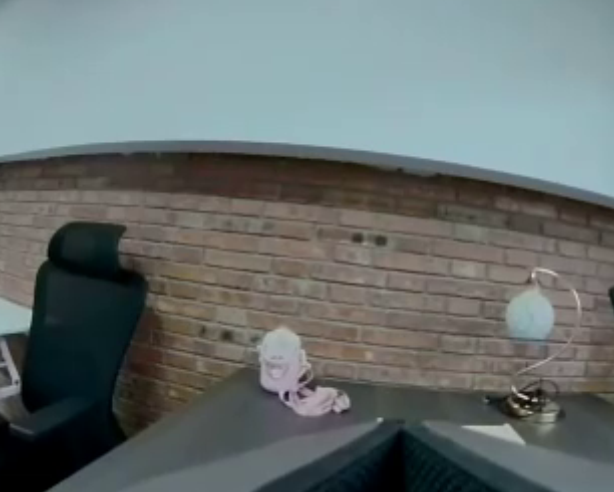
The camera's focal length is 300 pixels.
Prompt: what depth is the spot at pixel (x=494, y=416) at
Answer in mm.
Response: 592 millimetres

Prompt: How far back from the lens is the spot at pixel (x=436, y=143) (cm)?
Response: 75.9 centimetres

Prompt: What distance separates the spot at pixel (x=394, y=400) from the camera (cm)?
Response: 72.6 centimetres

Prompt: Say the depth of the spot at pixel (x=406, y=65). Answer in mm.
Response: 810 millimetres

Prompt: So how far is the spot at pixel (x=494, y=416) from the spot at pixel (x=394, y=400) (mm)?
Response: 272 millimetres

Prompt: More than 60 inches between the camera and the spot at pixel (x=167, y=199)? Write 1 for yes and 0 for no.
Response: 0

